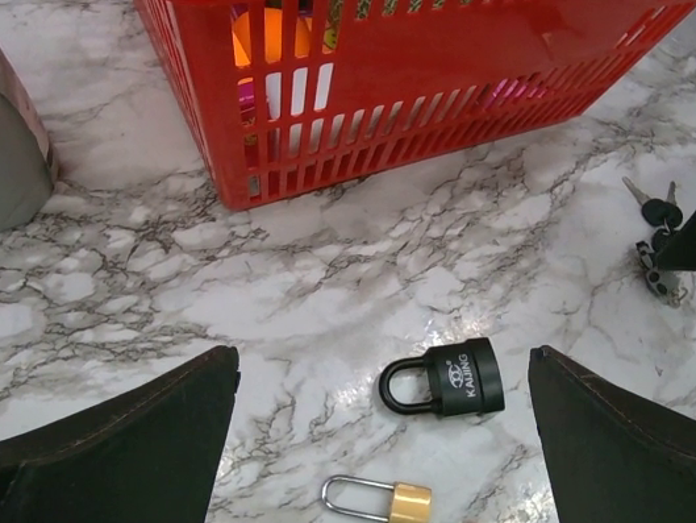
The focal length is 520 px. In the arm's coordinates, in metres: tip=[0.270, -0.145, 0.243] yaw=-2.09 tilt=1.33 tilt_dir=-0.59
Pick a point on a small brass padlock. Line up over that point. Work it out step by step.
Small brass padlock: at (380, 503)
Going straight down, the gripper lands at: (308, 463)
Gap right in the picture ≈ 0.050 m
Gap up in the picture ≈ -0.025 m
Picture right, in the arm's axes = (cos(yaw), sin(yaw)) = (cos(-2.09), sin(-2.09)) = (-0.496, -0.868)
Picture up, in the arm's axes = (-sin(yaw), cos(yaw)) = (0.868, -0.496)
Move = gap right * picture right + gap up * picture up = 0.050 * (-0.496, -0.868) + (-0.025) * (0.868, -0.496) = (-0.046, -0.031) m
Target = tip + move = (0.270, -0.145) + (-0.046, -0.031) = (0.224, -0.176) m
Length of the move = sqrt((-0.046)^2 + (-0.031)^2) = 0.055 m
Lined up already (within 0.02 m)? 0.055 >= 0.02, so no
